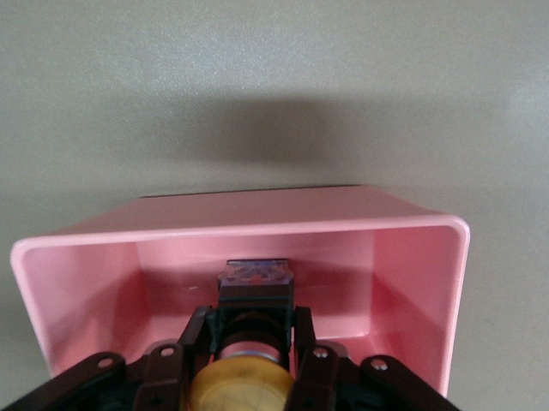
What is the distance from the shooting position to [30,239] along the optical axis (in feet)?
0.339

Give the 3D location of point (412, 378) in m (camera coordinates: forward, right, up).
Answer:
(0.101, 0.042, -0.053)

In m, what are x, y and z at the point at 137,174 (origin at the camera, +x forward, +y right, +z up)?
(0.170, -0.071, 0.017)

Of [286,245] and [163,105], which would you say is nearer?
[163,105]

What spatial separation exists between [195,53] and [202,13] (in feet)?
0.057

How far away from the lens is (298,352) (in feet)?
0.400

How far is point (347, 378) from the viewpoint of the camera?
0.359 ft

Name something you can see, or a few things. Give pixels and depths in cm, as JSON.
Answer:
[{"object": "yellow button", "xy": [239, 387], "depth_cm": 9.9}, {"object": "pink box", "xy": [412, 282], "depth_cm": 14.6}]

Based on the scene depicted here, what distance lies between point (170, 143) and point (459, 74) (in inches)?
5.75

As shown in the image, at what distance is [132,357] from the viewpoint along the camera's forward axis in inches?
6.52

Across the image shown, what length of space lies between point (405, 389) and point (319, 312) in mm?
99

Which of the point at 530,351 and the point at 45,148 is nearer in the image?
the point at 45,148

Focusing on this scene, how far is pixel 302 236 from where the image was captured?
0.180 meters

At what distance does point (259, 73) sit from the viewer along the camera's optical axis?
0.157m

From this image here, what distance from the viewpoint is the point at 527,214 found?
0.600 ft

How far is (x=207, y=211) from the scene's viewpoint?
13.2cm

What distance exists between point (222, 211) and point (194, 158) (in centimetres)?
5.0
